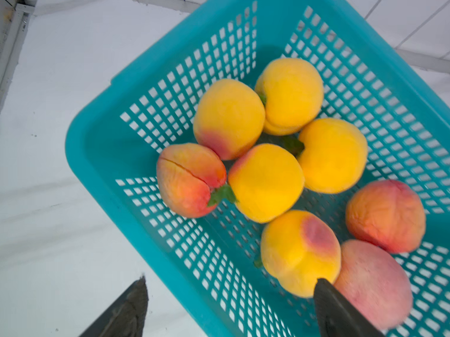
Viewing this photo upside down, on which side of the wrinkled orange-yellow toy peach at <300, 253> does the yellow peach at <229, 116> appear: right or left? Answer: right
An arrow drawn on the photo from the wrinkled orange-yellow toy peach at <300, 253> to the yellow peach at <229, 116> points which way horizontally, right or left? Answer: left
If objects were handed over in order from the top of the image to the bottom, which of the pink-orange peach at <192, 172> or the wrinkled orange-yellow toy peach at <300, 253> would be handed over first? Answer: the pink-orange peach
